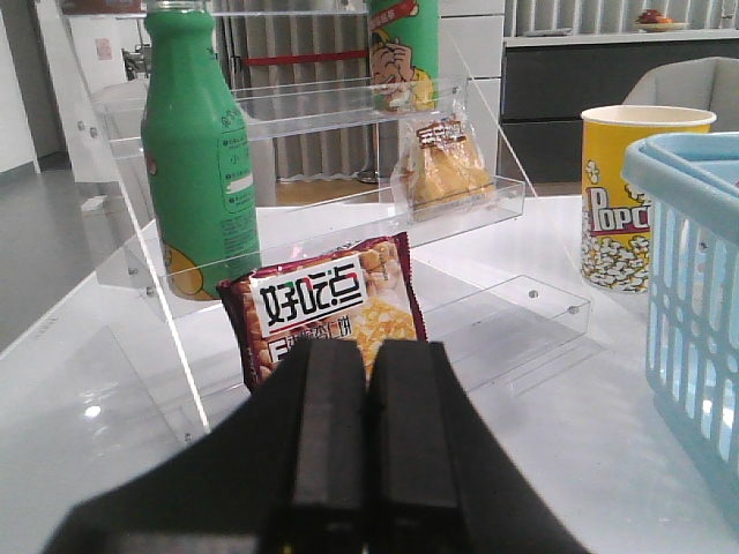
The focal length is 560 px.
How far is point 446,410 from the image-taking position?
90 mm

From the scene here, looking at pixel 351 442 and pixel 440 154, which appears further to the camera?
pixel 440 154

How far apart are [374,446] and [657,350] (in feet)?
1.245

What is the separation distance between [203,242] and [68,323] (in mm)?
301

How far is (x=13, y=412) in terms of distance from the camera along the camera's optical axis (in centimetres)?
44.1

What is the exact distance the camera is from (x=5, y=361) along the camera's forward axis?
1.682 feet

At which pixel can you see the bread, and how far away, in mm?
[446,167], 494 mm

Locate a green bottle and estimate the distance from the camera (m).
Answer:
(196, 161), 0.349 m

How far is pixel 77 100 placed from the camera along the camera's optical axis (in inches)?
16.74

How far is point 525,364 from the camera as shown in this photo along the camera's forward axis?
0.479 m

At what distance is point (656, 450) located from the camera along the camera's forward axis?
37.7 centimetres

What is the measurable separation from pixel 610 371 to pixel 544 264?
223 mm

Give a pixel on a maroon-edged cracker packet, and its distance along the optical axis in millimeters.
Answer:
(330, 306), 373 millimeters

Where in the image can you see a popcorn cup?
[629,196]

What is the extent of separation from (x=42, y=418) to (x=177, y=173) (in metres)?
0.233

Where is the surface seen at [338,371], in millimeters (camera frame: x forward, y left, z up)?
(103, 6, -22)

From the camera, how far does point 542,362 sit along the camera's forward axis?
480 millimetres

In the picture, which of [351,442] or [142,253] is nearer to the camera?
[351,442]

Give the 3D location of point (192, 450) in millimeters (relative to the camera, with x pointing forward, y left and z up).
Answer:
(77, 24, -27)

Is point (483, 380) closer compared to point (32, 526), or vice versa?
point (32, 526)

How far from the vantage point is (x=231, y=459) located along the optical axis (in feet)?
0.245
